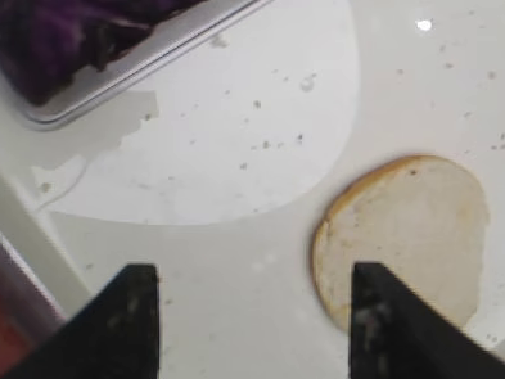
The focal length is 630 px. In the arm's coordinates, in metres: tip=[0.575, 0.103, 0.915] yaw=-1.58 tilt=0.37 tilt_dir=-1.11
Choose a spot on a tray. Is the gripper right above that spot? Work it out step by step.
Tray: at (360, 70)
Spot straight below the gripper: (143, 171)
Offset right in the image ~ 0.091 m
Offset up in the image ~ 0.036 m
Image right, in the arm's axes = (cos(yaw), sin(yaw)) = (cos(-1.58), sin(-1.58)) = (-0.009, -1.000)
Image up, in the arm's axes = (-sin(yaw), cos(yaw)) = (1.000, -0.009)
Move = offset right * image right + offset up * image up = 0.091 * (-0.009, -1.000) + 0.036 * (1.000, -0.009) = (0.035, -0.091) m
Target = tip + move = (0.575, 0.103) + (0.035, -0.091) = (0.610, 0.012) m
Distance to move = sqrt(0.035**2 + (-0.091)**2) = 0.097 m
Lined up (within 0.02 m)? 0.097 >= 0.02, so no
